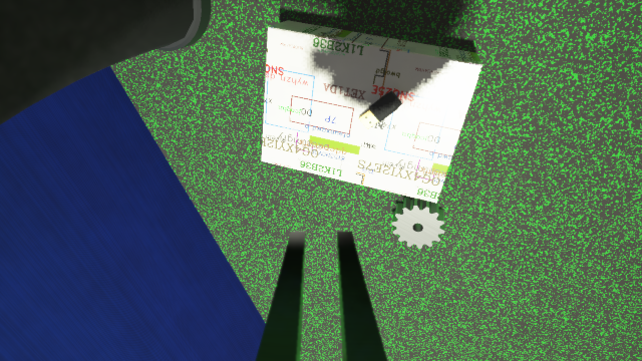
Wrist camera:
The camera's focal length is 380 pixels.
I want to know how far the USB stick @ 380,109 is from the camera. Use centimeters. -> It's 29.9 cm away.
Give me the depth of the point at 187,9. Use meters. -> Its depth is about 0.328 m.
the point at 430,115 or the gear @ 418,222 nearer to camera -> The point at 430,115 is closer.
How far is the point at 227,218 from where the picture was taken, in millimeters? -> The point at 227,218 sits about 470 mm away.
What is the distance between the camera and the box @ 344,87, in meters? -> It's about 0.306 m away.
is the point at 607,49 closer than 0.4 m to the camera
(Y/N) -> Y
